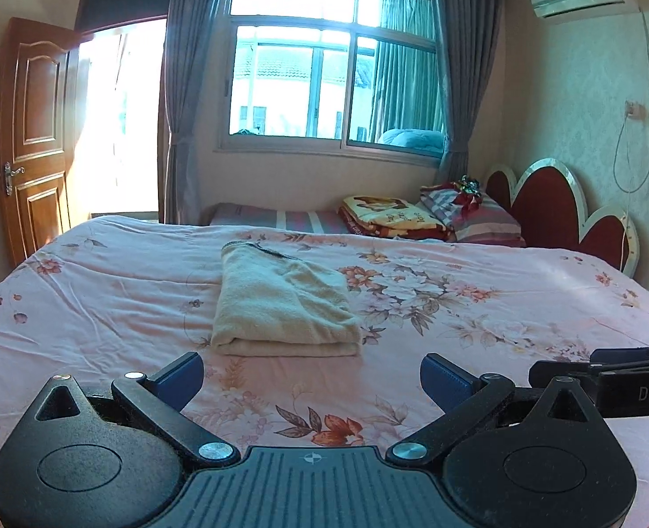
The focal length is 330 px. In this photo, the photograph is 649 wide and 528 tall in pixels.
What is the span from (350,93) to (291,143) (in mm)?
542

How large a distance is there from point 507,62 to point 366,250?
232.6 centimetres

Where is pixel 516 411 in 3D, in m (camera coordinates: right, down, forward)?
(0.057, 0.043, 0.078)

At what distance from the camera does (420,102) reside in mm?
2379

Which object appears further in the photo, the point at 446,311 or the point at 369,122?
the point at 369,122

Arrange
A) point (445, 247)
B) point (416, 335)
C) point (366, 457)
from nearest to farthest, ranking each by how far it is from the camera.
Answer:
point (366, 457), point (416, 335), point (445, 247)

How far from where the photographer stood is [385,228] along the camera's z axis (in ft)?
5.450

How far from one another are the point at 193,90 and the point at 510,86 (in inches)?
87.89

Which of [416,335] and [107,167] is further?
[107,167]

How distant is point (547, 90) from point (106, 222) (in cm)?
244.8

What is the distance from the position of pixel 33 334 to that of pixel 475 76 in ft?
8.702

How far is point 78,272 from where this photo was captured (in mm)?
491

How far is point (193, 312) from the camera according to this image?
465 mm

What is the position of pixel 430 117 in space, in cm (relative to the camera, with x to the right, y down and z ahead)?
(89.3, -122.9, 247.9)

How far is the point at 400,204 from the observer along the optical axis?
6.671 ft

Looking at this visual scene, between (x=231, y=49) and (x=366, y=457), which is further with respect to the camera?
(x=231, y=49)

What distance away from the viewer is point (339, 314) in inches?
17.04

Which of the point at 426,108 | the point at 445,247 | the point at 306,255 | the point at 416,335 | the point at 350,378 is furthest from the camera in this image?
the point at 426,108

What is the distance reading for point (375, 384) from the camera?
0.377m

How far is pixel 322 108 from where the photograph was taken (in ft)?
7.131

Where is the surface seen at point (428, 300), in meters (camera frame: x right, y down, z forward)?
(0.191, 0.065, 0.582)

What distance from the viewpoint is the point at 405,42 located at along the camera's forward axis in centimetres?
194.1

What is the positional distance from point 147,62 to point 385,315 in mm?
3592
